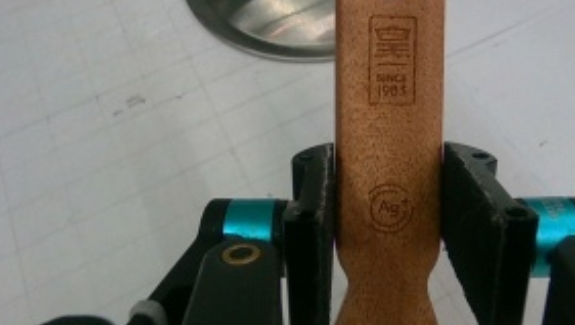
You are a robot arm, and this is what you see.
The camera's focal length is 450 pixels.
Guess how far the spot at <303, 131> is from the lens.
20.0 cm
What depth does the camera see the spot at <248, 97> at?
21.2 cm
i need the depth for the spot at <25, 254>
19.4 cm
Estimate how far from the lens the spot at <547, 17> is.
20.9 cm
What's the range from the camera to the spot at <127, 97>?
22.2 cm
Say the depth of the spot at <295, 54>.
21.6 cm
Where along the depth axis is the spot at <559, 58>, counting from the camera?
19.7 cm
